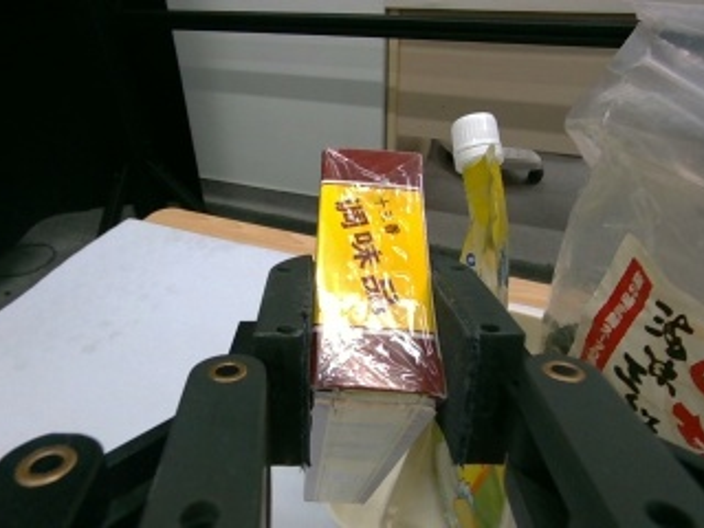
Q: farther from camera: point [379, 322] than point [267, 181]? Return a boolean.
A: false
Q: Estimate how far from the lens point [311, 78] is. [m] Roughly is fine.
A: 1.4 m
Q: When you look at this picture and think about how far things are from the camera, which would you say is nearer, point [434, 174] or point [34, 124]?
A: point [34, 124]
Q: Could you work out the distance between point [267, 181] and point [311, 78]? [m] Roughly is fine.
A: 0.4 m
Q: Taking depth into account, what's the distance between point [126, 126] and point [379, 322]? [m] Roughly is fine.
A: 1.4 m
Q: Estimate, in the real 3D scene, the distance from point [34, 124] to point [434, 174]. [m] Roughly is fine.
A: 1.4 m
